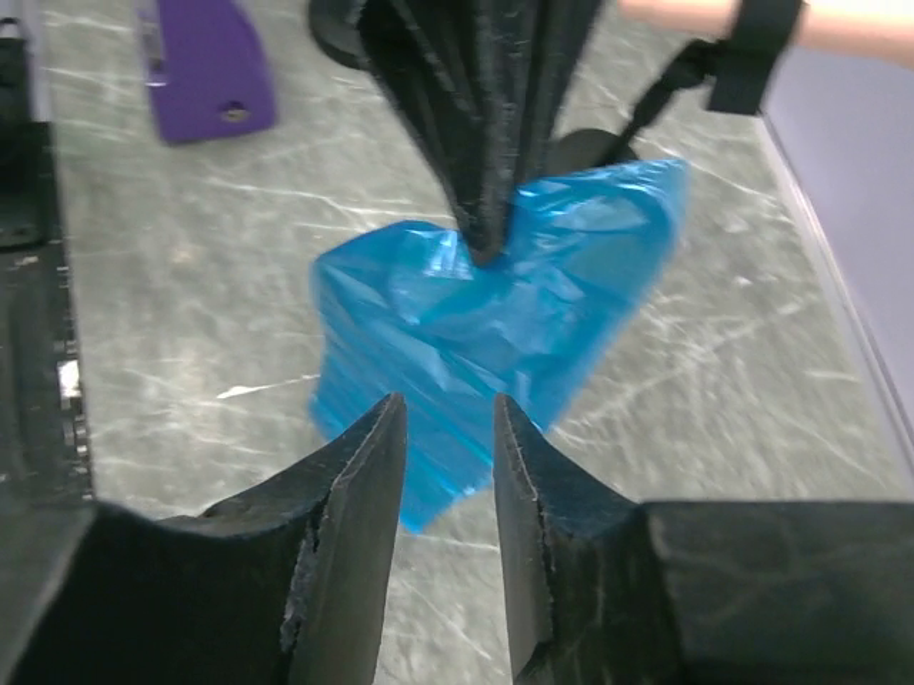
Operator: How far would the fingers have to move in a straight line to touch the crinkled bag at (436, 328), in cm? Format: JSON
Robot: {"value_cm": 4.4}
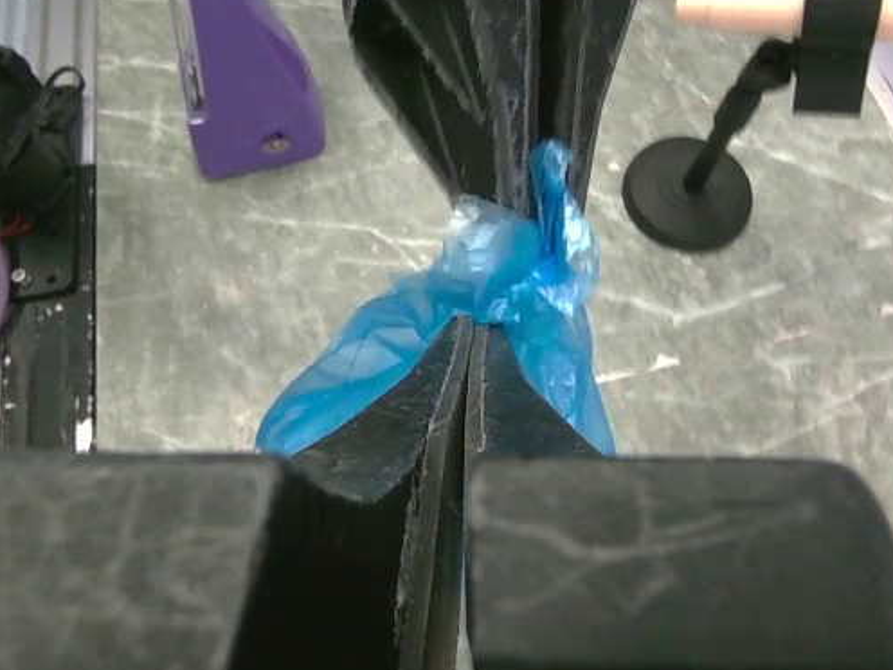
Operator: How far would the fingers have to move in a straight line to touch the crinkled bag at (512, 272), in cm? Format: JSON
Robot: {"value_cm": 1.7}
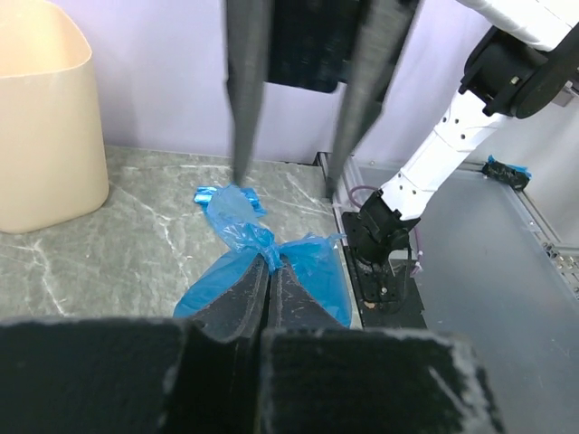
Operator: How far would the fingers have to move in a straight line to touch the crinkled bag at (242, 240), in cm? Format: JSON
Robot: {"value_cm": 2.0}
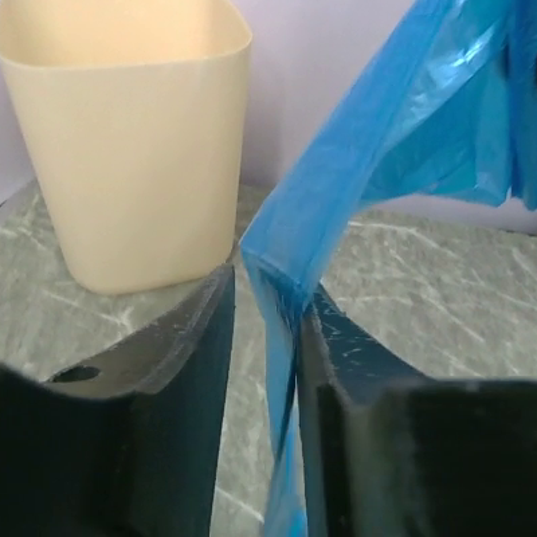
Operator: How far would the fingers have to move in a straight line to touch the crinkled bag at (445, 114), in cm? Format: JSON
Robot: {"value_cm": 6.8}
